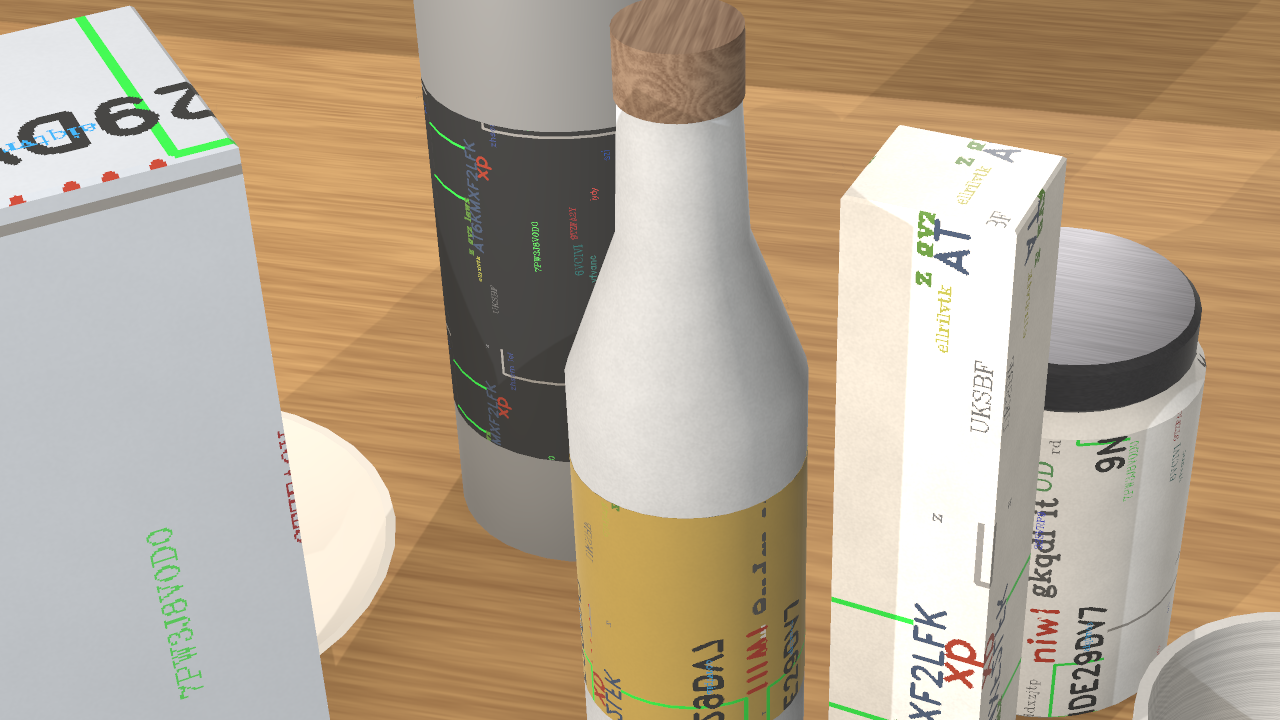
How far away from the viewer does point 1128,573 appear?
0.581 metres

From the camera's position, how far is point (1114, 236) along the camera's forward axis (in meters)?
0.594

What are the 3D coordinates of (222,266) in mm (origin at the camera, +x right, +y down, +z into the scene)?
(-62, -14, 315)

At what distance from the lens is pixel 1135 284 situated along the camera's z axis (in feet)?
1.881

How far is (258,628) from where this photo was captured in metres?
0.353

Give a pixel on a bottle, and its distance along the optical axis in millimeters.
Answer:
[687,402], 497 millimeters

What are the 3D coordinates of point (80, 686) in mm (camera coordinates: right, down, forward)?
(-90, 52, 342)

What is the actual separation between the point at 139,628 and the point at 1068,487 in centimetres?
29.1

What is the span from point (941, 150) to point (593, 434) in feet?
0.349

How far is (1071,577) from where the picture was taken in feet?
1.892

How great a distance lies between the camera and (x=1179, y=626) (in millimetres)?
644

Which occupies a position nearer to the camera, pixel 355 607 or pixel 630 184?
pixel 630 184

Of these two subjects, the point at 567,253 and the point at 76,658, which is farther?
the point at 567,253

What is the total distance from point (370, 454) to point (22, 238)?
1.424 feet

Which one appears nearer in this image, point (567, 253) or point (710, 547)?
point (710, 547)

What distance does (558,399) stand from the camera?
64.3cm

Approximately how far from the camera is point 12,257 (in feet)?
0.981

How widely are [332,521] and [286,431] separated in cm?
4.3
